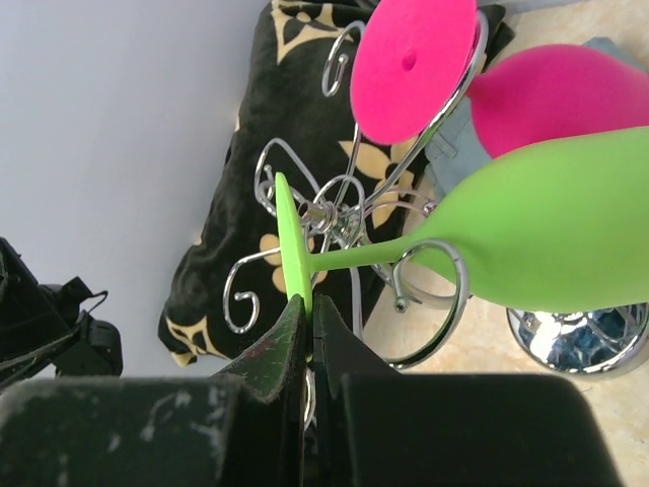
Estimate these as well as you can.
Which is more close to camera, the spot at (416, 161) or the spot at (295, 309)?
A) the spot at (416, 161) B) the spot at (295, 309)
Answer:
B
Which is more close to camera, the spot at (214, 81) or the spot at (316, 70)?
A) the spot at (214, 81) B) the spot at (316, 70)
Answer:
B
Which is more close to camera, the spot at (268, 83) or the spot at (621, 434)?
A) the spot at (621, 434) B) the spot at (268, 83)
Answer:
A
